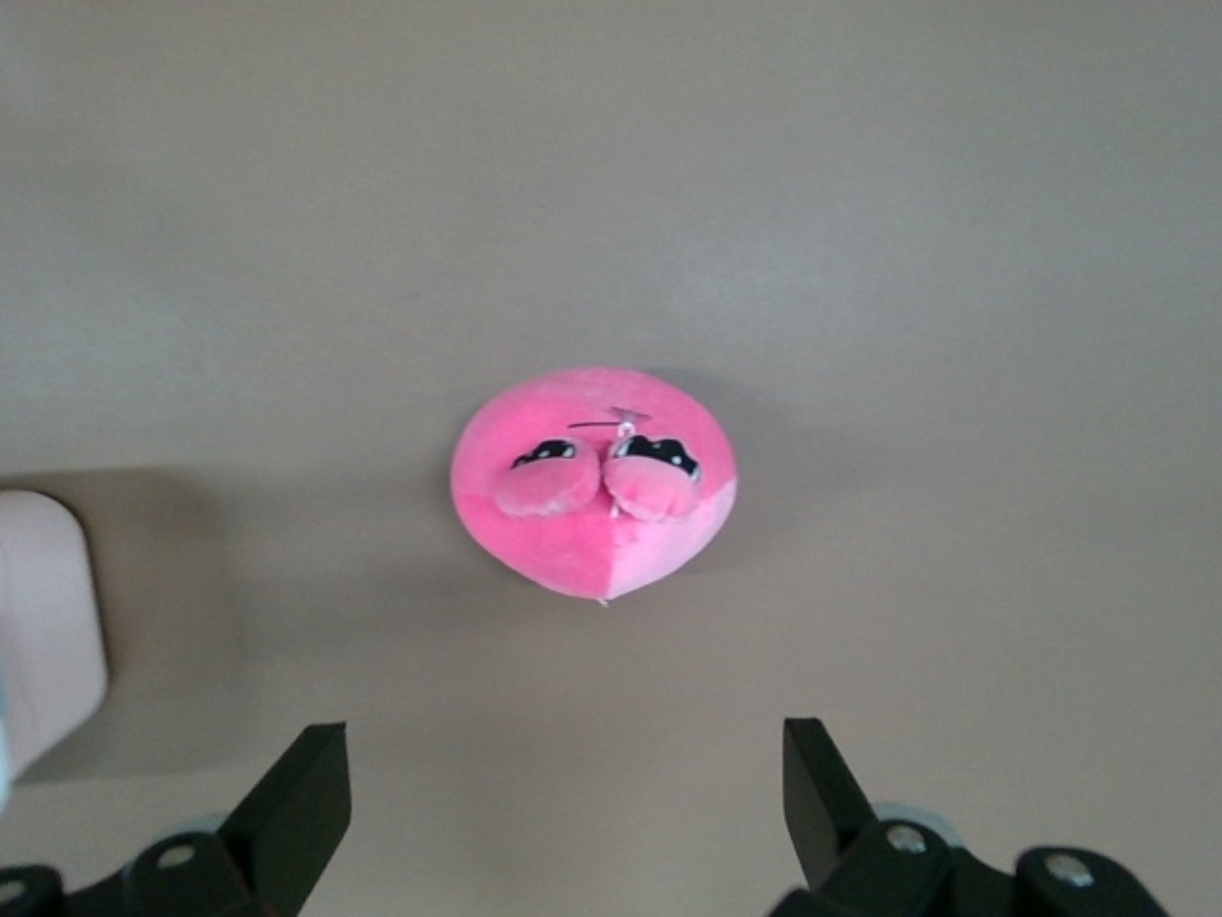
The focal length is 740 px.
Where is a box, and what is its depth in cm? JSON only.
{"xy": [42, 612], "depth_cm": 52.0}
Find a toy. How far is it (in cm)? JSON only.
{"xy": [596, 484], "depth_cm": 39.9}
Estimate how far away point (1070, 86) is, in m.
0.54
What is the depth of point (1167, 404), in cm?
56.4
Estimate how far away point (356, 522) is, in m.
0.59
